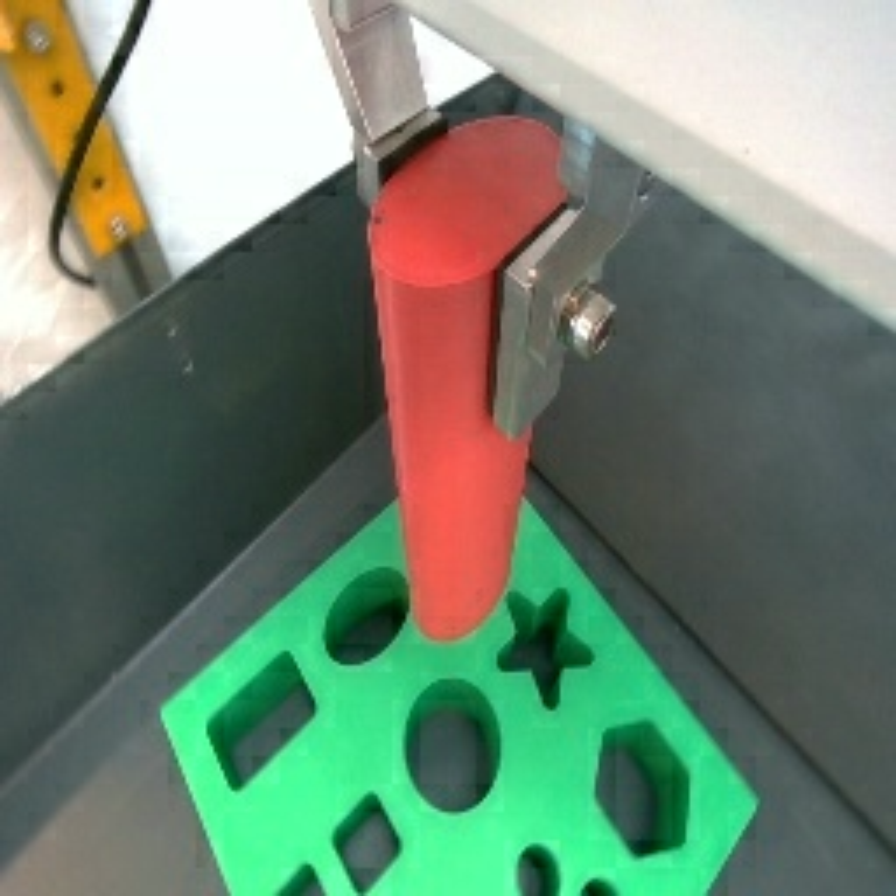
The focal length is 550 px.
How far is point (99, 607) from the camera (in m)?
0.329
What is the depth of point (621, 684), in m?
0.309
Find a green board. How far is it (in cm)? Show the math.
Position in the image: (355, 782)
Edge pixels: (169, 700), (680, 700)
Size in pixels = 680 - 169 = 511 px
Physical size ≈ 28.5 cm
Depth = focal length * physical size / size in pixels = 550 * 28.5 / 511 = 30.7 cm
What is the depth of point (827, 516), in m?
0.325
